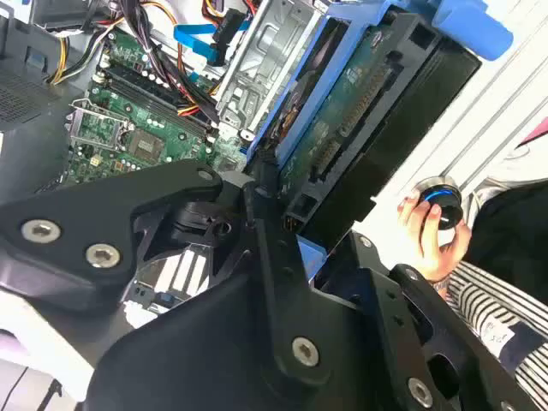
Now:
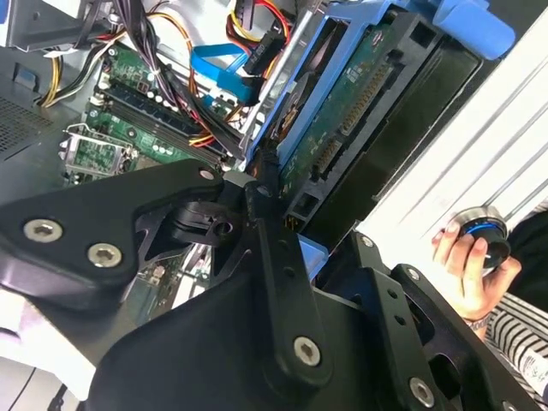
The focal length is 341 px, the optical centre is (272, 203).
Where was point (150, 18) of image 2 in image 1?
[144, 6]
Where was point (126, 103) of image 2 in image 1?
[123, 80]
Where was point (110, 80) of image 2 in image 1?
[110, 60]
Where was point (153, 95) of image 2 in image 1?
[147, 74]
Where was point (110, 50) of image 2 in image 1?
[109, 35]
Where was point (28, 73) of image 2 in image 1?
[38, 55]
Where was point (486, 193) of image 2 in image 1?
[444, 165]
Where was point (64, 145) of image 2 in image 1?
[70, 117]
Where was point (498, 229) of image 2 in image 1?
[453, 195]
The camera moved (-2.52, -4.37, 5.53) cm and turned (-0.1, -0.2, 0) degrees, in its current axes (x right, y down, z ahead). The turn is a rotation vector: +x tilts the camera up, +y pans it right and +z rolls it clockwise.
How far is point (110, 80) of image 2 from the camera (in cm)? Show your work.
Match in image 1: (110, 60)
Lens distortion: small
Without the rotation = (110, 60) rotated by (0.1, 0.2, 0) degrees = (111, 60)
Shift in y = 60 - 80 = -20 px
Pixels from centre = 60 - 203 = -143 px
Depth = (focal length · move down - pixels from centre · move ahead) / shift = (341 · (-4.37) - (-143) · 5.53) / (-20) = (-1490.17 - (-790.79)) / (-20) = -699.38 / (-20) = 35.0 cm
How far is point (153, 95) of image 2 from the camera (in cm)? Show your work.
Match in image 1: (147, 74)
Lens distortion: small
Without the rotation = (147, 74) rotated by (0.1, 0.2, 0) degrees = (148, 73)
Shift in y = 73 - 95 = -22 px
Pixels from centre = 73 - 203 = -130 px
Depth = (focal length · move down - pixels from centre · move ahead) / shift = (341 · (-4.37) - (-130) · 5.53) / (-22) = (-1490.17 - (-718.9)) / (-22) = -771.27 / (-22) = 35.1 cm
